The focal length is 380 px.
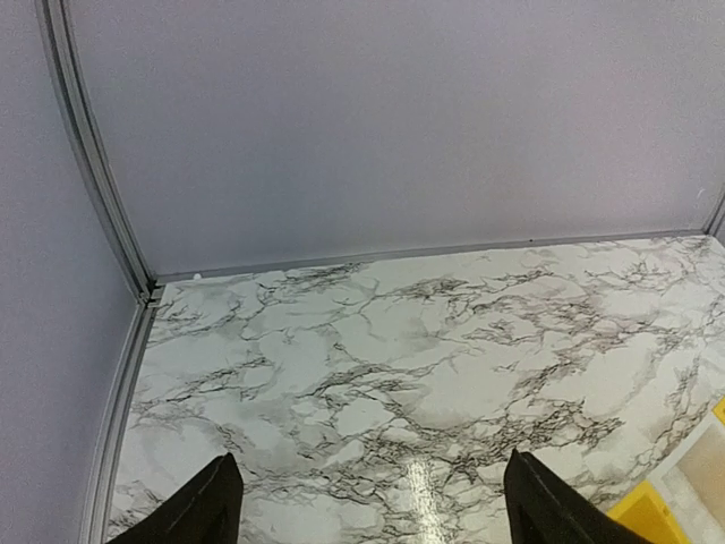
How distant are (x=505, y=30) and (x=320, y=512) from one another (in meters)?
0.563

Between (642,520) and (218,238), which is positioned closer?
(642,520)

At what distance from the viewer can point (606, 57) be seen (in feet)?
1.341

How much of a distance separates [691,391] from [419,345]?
1.218 ft

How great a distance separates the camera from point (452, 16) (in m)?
0.369

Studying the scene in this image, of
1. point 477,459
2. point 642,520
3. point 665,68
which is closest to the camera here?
point 642,520

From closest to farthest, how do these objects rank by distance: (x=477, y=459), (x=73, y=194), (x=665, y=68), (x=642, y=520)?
(x=642, y=520) → (x=477, y=459) → (x=73, y=194) → (x=665, y=68)

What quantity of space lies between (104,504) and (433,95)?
0.595 meters

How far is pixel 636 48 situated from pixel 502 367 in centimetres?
50.4

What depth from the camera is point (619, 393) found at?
1.214ft

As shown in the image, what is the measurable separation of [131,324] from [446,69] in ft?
1.838

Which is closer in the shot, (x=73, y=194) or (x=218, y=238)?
(x=73, y=194)

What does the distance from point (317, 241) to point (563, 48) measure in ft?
1.466

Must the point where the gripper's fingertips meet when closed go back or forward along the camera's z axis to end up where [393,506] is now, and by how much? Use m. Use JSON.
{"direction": "forward", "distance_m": 0.205}

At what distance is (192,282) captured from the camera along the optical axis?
0.524 meters

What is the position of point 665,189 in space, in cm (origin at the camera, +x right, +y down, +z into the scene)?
(57.5, -17.5, 57.6)

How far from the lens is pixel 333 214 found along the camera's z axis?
53.0 cm

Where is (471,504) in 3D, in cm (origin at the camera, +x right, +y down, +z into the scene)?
(9.2, 20.2, 29.5)

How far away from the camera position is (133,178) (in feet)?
1.443

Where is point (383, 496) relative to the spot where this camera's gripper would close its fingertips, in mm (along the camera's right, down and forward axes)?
(11, 141, 212)

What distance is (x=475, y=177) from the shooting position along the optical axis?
51.9 centimetres

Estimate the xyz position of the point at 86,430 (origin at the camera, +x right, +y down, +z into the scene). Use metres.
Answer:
(-0.340, 0.180, 0.349)

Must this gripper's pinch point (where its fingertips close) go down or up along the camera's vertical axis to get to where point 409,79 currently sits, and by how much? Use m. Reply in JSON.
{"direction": "up", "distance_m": 0.294}

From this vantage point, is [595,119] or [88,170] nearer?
[88,170]

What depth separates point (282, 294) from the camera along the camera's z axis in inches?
19.88

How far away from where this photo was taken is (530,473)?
0.253ft

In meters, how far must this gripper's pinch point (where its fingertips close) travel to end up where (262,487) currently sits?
0.276
